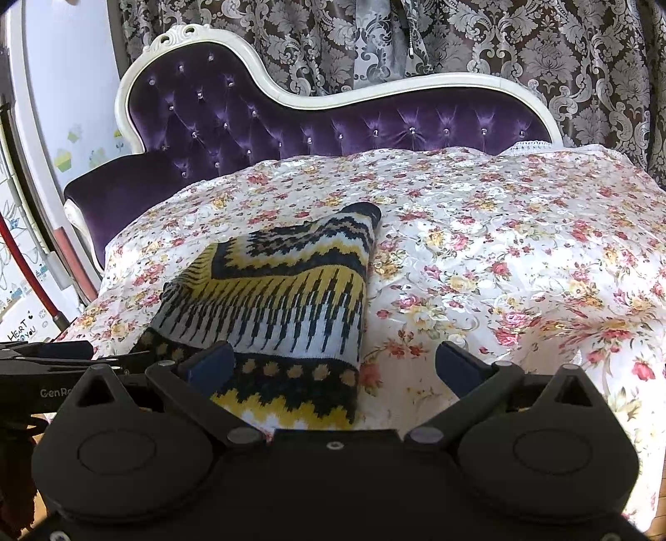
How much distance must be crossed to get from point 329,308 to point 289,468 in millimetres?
152

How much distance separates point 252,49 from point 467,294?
88.0 cm

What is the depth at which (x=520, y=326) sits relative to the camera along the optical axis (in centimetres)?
24.7

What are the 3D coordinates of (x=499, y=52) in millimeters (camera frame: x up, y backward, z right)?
(545, -543, 401)

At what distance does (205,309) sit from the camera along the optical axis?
0.215 meters

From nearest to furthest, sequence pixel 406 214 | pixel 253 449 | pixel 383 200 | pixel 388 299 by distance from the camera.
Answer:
pixel 253 449 → pixel 388 299 → pixel 406 214 → pixel 383 200

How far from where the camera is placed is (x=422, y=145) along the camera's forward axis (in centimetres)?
69.7

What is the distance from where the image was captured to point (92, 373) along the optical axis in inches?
2.66

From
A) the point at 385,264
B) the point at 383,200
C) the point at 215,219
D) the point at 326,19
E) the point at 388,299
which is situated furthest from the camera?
the point at 326,19

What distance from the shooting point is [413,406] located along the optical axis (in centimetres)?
19.0

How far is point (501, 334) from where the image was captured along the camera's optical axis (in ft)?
0.804

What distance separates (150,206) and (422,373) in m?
0.807

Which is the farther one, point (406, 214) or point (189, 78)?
point (189, 78)

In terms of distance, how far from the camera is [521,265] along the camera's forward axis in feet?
1.021

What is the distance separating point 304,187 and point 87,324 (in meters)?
0.448

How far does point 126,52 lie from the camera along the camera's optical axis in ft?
2.350

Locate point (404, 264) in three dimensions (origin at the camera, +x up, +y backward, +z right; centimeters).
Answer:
(1.0, -32.1, 7.1)

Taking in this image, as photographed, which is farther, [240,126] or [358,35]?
[240,126]

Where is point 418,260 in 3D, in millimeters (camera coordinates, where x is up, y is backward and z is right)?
(14, -328, 88)

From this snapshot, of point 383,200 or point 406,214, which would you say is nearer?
point 406,214

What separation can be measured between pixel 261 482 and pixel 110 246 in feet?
2.479

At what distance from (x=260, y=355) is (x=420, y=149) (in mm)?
675

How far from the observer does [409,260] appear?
1.068ft
